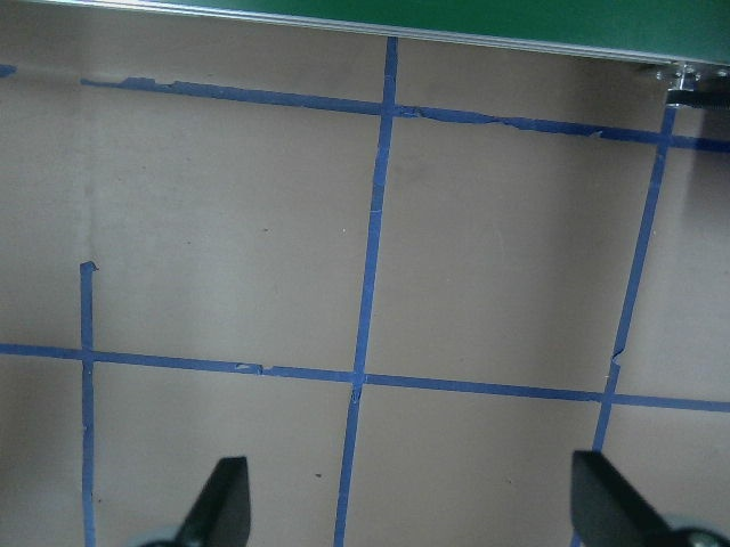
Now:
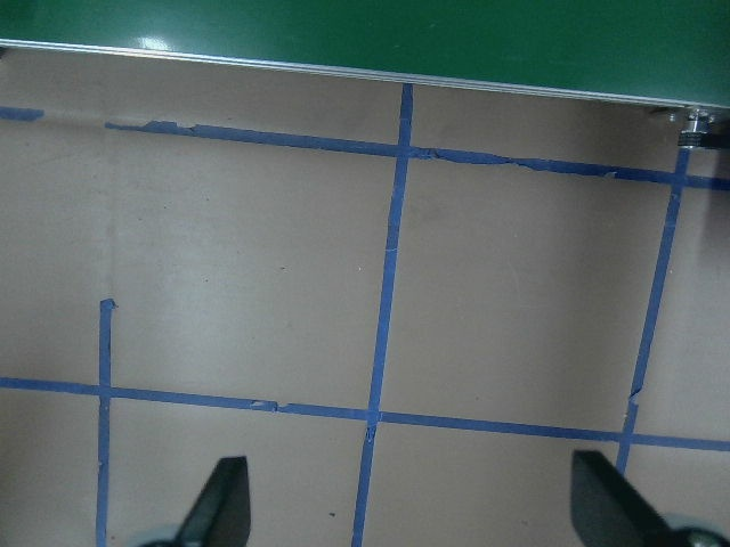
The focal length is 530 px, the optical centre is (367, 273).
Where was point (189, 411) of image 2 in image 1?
[174, 375]
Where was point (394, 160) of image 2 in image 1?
[378, 118]
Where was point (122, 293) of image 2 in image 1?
[103, 256]
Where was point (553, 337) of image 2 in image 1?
[537, 299]
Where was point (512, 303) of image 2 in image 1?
[497, 265]
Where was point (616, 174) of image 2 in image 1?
[601, 134]
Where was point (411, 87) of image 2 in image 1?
[395, 41]
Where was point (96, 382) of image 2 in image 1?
[78, 346]
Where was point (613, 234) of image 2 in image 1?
[598, 195]
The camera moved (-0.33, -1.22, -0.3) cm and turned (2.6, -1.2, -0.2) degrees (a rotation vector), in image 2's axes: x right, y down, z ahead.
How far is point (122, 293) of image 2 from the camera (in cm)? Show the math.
Same point in image 1: (103, 256)
Lens distortion: small
Corrected for the turn = (103, 256) rotated by (-2.6, 1.2, 0.2) degrees = (117, 279)
Parallax in y = 279 - 293 = -14 px
Pixels from centre = 279 - 273 = 6 px
Depth = (focal length * move down - pixels from centre * move ahead) / parallax = (530 * (-1.22) - 6 * (-0.3)) / (-14) = (-646.6 - (-1.8)) / (-14) = -644.8 / (-14) = 46.1 cm
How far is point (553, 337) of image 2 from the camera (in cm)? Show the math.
Same point in image 1: (537, 299)
Lens distortion: small
Corrected for the turn = (537, 299) rotated by (-2.6, 1.2, 0.2) degrees = (550, 324)
Parallax in y = 324 - 337 = -13 px
Pixels from centre = 324 - 273 = 51 px
Depth = (focal length * move down - pixels from centre * move ahead) / parallax = (530 * (-1.22) - 51 * (-0.3)) / (-13) = (-646.6 - (-15.3)) / (-13) = -631.3 / (-13) = 48.6 cm
